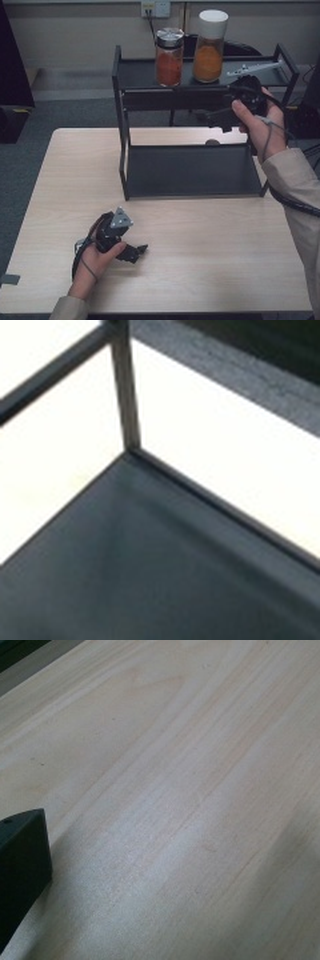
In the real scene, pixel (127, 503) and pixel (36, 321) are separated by twenty-four centimetres, point to point.
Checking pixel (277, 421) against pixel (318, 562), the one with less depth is pixel (318, 562).
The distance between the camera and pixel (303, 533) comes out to forty-four centimetres.
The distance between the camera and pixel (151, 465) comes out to forty-six centimetres.
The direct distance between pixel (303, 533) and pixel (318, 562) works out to four centimetres.
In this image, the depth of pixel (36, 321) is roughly sixty centimetres.
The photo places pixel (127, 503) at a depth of forty-five centimetres.
